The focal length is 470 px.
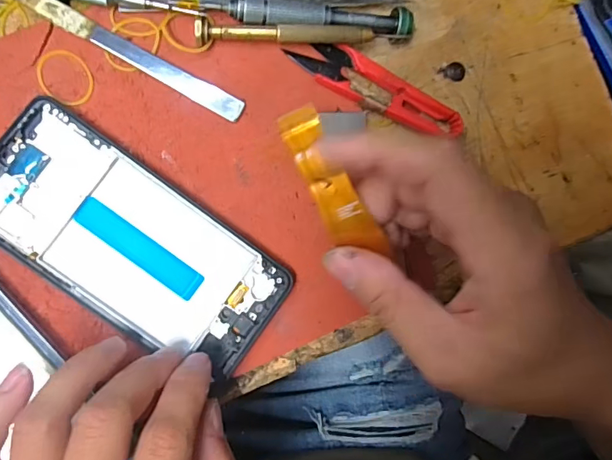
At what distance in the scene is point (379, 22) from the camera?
9.95 inches

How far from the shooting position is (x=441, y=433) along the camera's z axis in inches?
15.82

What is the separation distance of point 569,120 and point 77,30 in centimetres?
27.3

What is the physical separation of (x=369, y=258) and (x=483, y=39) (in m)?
0.16

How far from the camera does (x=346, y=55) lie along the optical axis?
25.5cm

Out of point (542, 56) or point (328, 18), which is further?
point (542, 56)

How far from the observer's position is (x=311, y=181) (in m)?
0.19

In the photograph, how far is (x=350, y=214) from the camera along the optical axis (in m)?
0.20

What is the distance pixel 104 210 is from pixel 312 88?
4.92 inches

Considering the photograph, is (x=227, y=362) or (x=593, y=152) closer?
(x=227, y=362)

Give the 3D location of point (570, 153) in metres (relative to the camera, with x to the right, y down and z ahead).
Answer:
(0.151, -0.044, 0.284)

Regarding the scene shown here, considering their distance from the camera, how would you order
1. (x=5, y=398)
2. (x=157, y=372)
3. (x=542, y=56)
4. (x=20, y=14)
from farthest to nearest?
(x=542, y=56)
(x=20, y=14)
(x=157, y=372)
(x=5, y=398)

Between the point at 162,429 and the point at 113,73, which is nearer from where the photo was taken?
the point at 162,429

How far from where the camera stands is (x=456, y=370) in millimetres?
188

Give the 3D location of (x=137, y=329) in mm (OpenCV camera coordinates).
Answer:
(-85, 49, 228)

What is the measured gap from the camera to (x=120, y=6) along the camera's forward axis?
232 millimetres

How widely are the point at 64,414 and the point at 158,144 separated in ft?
0.43

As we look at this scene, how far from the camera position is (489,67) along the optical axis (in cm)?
27.6

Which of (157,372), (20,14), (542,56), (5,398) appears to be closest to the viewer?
(5,398)

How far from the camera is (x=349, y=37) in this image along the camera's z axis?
0.24 m

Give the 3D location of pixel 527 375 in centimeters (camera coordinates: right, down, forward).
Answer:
(8.2, 5.4, 18.5)

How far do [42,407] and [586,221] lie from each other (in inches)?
11.48

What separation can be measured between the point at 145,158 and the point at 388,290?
5.41 inches
